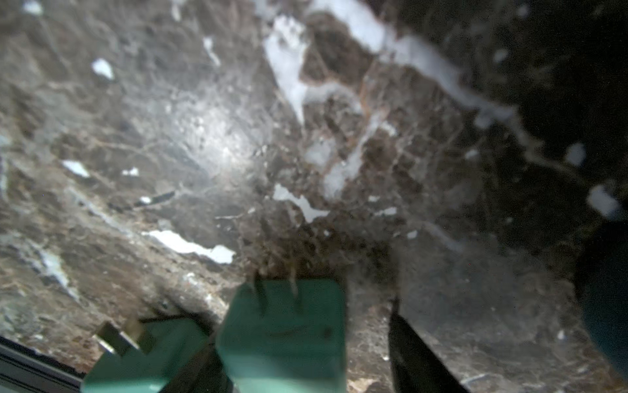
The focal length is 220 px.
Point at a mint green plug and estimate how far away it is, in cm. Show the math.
Pixel: (280, 340)
Edge pixels: (216, 337), (344, 336)
Apparent size = √((344 - 216)² + (337 - 336)²) = 128 px
Real size ≈ 4.1 cm
Distance from the camera = focal length · real size / apparent size = 220 · 4.1 / 128 = 7.0 cm
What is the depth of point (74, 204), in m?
0.077
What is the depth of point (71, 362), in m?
0.133
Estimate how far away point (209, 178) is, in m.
0.068
